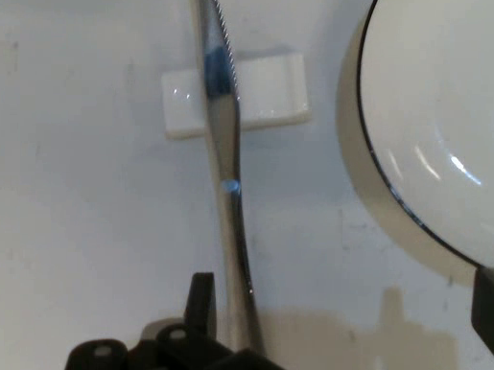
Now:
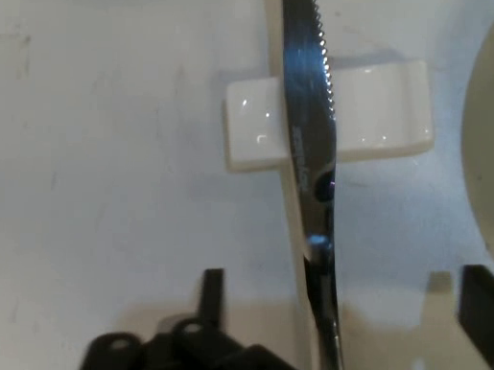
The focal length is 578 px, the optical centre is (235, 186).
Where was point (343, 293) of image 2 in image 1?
[252, 227]
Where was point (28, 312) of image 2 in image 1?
[22, 250]
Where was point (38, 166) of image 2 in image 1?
[26, 140]
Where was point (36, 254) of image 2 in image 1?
[27, 206]
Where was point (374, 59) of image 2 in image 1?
[272, 53]
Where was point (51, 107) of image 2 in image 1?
[34, 96]
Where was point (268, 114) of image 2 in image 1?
[192, 96]
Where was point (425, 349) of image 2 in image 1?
[310, 265]
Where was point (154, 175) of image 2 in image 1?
[113, 145]
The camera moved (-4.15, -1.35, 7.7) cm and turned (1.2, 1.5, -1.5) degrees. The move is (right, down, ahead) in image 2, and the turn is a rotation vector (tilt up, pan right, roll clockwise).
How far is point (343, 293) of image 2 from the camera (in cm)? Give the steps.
Match in image 1: (252, 227)
Lens distortion: small
Without the rotation = (252, 227) rotated by (-1.2, -1.5, 1.5) degrees = (236, 239)
Disparity in x = 236 - 343 = -107 px
Pixels from centre = 236 - 235 = 1 px
Depth = (focal length * move right - pixels from centre * move ahead) / disparity = (578 * (-4.15) - 1 * 7.7) / (-107) = (-2398.7 - 7.7) / (-107) = -2406.4 / (-107) = 22.5 cm
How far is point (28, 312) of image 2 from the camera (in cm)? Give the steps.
Match in image 1: (22, 250)
Lens distortion: small
Without the rotation = (22, 250) rotated by (-1.2, -1.5, 1.5) degrees = (2, 257)
Disparity in y = 257 - 312 = -55 px
Pixels from centre = 257 - 186 = 71 px
Depth = (focal length * move down - pixels from centre * move ahead) / disparity = (578 * (-1.35) - 71 * 7.7) / (-55) = (-780.3 - 546.7) / (-55) = -1327 / (-55) = 24.1 cm
